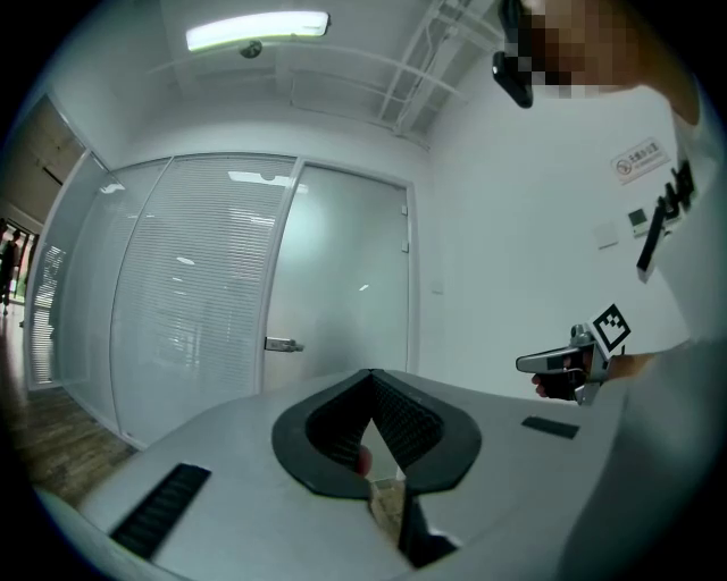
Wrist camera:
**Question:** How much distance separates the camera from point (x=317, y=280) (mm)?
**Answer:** 970mm

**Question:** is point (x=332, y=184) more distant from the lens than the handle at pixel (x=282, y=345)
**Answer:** yes

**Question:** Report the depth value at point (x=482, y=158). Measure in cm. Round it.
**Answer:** 87cm

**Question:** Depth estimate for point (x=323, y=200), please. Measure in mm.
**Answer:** 1065mm

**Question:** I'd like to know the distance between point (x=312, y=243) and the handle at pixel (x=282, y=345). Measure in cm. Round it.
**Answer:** 62cm

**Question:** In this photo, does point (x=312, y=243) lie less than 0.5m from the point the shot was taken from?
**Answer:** no

